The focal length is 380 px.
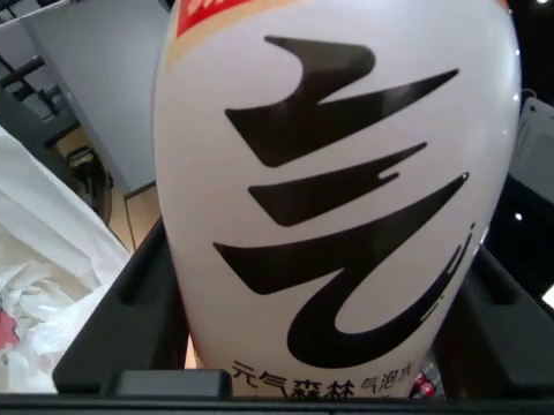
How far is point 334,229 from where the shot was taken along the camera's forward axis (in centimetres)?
6.3

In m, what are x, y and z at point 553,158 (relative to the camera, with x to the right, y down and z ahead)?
(2.034, -0.360, 2.730)

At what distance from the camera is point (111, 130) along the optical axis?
706 mm

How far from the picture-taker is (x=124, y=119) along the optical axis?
72.3 cm

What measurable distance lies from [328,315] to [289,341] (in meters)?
0.010

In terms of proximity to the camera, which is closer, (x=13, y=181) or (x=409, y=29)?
(x=409, y=29)

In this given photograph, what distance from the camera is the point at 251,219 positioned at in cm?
6.4

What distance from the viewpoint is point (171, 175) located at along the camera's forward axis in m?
0.068

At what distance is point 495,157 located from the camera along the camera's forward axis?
0.064 meters

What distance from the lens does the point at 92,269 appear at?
0.444 m

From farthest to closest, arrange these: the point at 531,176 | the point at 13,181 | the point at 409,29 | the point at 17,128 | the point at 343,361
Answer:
the point at 531,176 → the point at 17,128 → the point at 13,181 → the point at 343,361 → the point at 409,29

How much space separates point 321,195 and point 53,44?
921 millimetres

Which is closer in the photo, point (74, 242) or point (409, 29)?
point (409, 29)

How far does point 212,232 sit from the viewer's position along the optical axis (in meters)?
0.067

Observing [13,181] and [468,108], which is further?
[13,181]

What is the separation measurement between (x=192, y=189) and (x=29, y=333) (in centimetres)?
37.6

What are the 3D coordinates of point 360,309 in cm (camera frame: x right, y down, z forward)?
(1.6, 1.9, 7.0)

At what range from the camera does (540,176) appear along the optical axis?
292.2 centimetres

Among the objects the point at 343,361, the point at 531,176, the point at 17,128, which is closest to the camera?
the point at 343,361

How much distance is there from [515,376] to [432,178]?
37 millimetres

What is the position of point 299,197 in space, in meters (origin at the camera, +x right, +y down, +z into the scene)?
(0.004, -0.002, 0.061)

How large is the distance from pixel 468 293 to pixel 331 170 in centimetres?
4.6

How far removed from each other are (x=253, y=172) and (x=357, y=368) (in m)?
0.048
